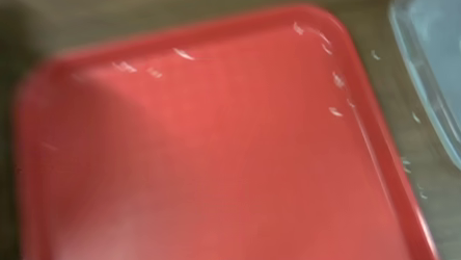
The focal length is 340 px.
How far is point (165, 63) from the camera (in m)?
0.31
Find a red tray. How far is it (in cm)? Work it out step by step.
Pixel: (207, 155)
Edge pixels: (19, 189), (404, 176)
Span in pixels = sqrt((404 - 19)^2 + (189 - 176)^2) = 385 px
Real span: about 31.5 cm
Distance = focal length * real span / span in pixels = 340 * 31.5 / 385 = 27.8 cm
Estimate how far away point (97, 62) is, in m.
0.31
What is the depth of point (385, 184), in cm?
28.4
